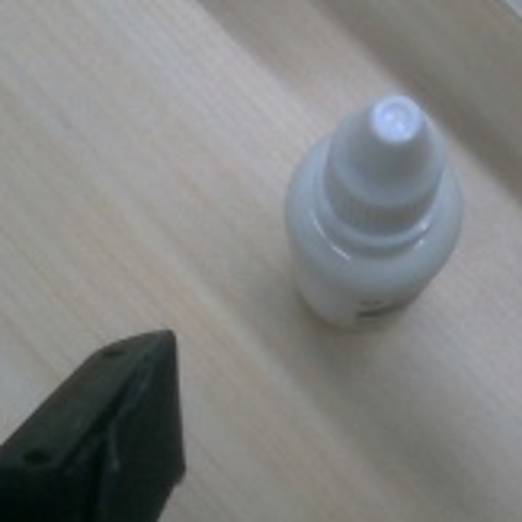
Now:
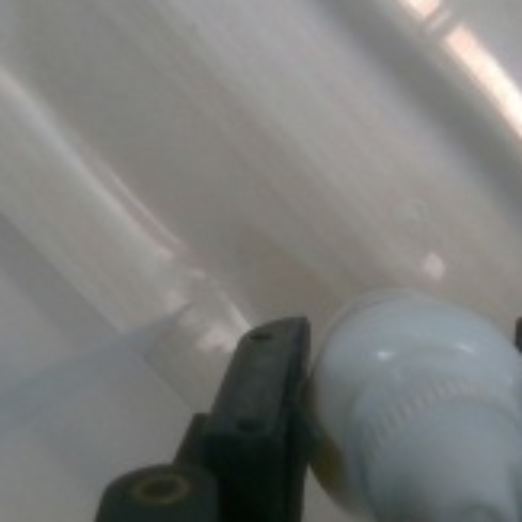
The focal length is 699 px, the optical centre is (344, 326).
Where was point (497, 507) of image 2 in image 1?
moved
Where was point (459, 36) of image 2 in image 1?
out of view
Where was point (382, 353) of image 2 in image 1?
moved
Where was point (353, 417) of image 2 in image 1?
moved
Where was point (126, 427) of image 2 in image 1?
[448, 33]
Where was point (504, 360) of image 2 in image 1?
moved
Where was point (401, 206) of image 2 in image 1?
out of view
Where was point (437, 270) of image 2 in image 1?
out of view
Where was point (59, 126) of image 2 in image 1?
out of view
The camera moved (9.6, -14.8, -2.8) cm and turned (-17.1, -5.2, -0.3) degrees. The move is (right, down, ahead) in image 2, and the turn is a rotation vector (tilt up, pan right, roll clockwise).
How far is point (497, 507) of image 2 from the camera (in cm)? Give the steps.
Match in image 1: it moved, so can't triangulate
Estimated depth ≈ 6.9 cm
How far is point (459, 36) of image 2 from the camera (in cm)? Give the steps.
Match in image 1: out of view, so can't triangulate
Estimated depth ≈ 15.2 cm
